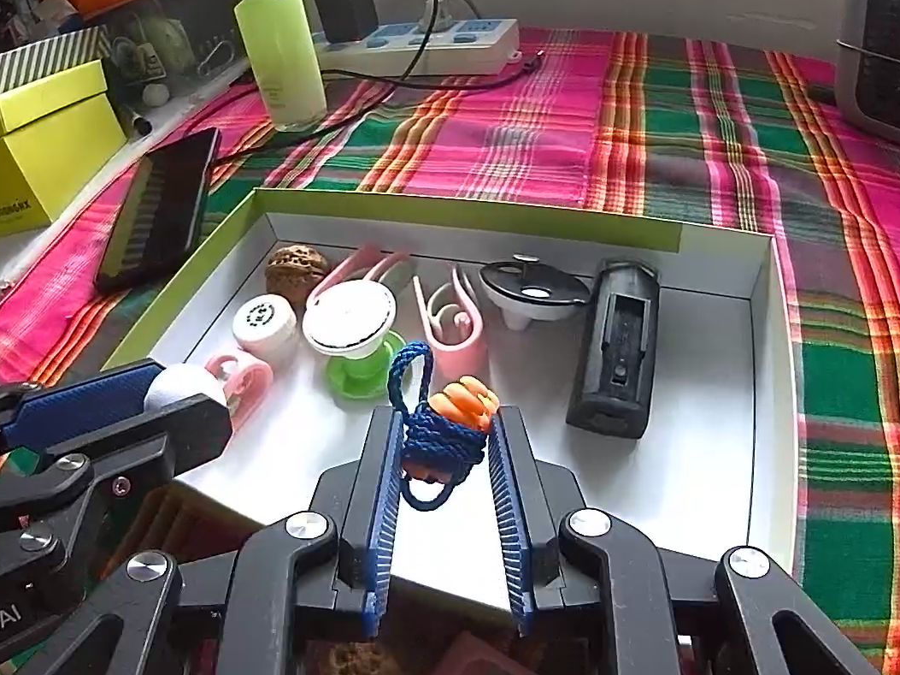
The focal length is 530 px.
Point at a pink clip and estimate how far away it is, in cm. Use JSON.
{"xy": [246, 380], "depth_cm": 19.8}
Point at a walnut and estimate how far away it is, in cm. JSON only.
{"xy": [294, 271], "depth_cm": 22.2}
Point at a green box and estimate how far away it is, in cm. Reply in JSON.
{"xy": [4, 171], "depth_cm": 33.6}
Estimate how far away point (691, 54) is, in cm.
38.5
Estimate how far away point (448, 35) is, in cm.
40.8
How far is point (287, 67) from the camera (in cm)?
34.6
